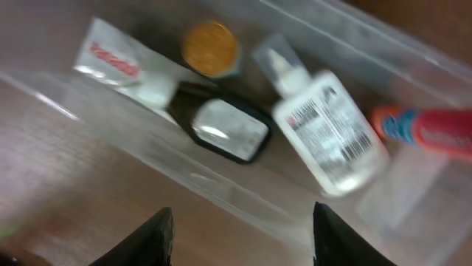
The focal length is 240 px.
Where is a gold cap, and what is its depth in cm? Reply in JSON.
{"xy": [212, 48], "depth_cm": 18.0}
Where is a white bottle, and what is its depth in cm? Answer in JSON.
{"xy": [332, 140], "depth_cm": 19.5}
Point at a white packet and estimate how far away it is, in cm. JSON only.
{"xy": [118, 63], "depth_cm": 21.1}
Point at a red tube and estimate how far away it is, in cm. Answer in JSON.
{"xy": [435, 129], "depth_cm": 13.0}
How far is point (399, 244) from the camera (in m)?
0.23
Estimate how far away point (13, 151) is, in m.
0.28
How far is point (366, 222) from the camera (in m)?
0.24
